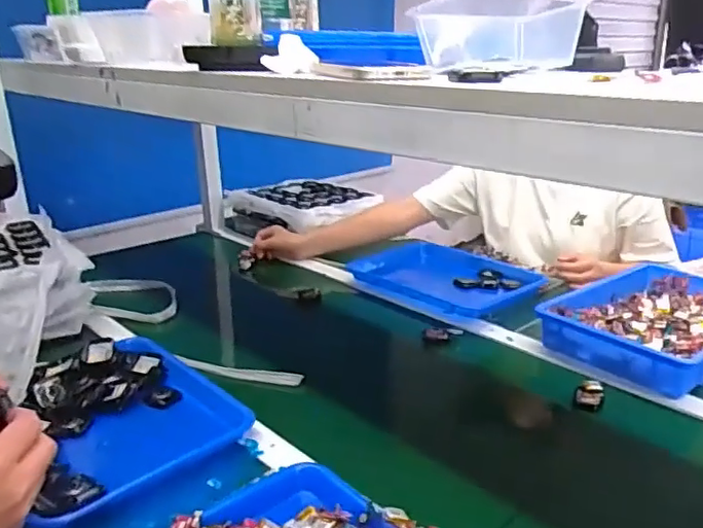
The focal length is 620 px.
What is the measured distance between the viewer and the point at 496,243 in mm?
1305

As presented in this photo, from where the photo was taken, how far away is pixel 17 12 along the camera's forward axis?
115.8 centimetres

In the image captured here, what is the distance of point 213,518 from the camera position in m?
0.575

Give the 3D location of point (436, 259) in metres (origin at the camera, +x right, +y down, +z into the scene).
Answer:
(0.175, -0.008, 1.254)

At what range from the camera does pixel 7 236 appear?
3.382 feet

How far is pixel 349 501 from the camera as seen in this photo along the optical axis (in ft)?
1.895

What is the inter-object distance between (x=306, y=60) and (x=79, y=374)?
0.513 metres

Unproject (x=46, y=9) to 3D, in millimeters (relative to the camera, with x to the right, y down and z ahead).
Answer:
(-570, -477, 1198)

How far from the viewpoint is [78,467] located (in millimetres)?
698

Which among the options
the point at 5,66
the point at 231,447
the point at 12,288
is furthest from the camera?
the point at 5,66

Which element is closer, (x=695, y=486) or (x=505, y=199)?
(x=695, y=486)

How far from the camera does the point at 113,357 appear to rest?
2.844 feet

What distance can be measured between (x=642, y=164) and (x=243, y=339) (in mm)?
1486

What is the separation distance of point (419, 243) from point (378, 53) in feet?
2.332

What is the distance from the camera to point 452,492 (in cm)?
112.6

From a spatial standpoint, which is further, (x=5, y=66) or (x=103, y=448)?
(x=5, y=66)

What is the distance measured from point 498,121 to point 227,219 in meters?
1.129

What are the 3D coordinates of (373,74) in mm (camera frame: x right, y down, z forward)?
(18, -153, 499)

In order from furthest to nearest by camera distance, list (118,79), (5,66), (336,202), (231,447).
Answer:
(336,202) → (5,66) → (118,79) → (231,447)

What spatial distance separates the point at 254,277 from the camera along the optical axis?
1.308m

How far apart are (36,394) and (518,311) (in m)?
0.710

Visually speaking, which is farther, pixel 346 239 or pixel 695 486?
pixel 346 239

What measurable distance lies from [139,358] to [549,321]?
585mm
